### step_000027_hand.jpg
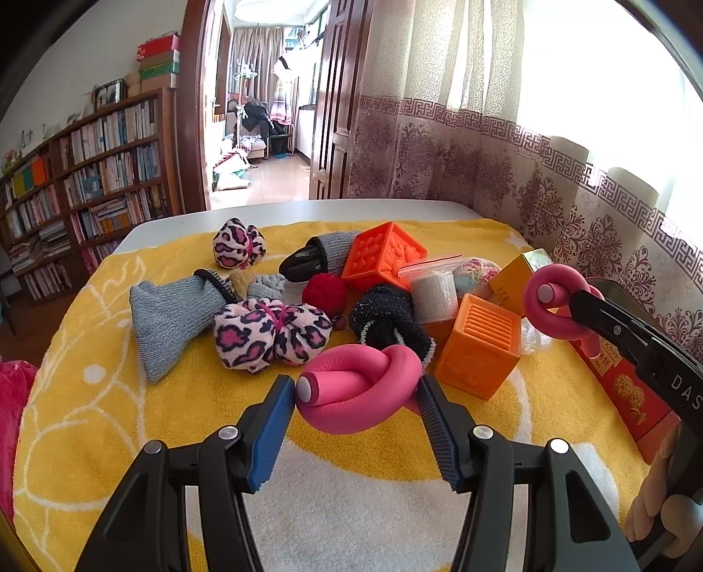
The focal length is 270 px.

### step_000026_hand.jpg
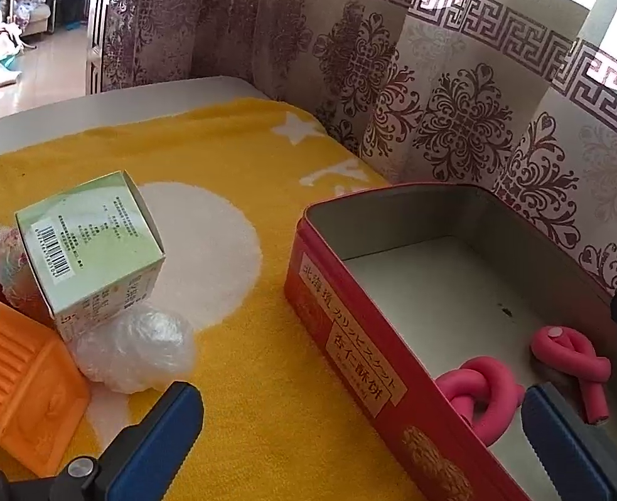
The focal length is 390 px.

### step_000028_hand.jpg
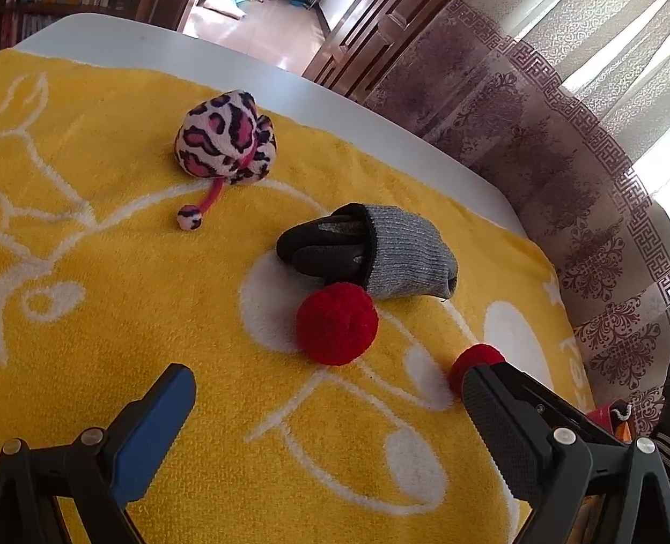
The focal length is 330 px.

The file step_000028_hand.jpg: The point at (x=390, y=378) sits eighteen centimetres from the camera.
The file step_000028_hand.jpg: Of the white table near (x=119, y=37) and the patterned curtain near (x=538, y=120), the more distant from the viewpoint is the patterned curtain.
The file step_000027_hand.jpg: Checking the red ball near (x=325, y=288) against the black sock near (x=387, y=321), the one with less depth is the black sock.
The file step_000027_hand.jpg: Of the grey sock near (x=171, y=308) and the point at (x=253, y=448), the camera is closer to the point at (x=253, y=448).
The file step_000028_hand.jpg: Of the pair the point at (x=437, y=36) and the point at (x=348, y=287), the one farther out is the point at (x=437, y=36).
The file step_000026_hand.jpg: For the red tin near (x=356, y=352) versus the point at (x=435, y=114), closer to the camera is the red tin near (x=356, y=352).
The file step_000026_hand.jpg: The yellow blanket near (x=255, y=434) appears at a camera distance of seventeen centimetres.
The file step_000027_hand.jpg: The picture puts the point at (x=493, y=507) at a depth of four centimetres.
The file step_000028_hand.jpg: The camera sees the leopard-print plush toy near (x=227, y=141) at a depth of sixteen centimetres.
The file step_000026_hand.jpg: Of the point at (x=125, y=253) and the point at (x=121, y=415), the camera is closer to the point at (x=125, y=253).
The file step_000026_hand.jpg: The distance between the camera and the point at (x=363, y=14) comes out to forty-three centimetres.
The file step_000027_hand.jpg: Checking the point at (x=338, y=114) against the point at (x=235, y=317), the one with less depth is the point at (x=235, y=317).
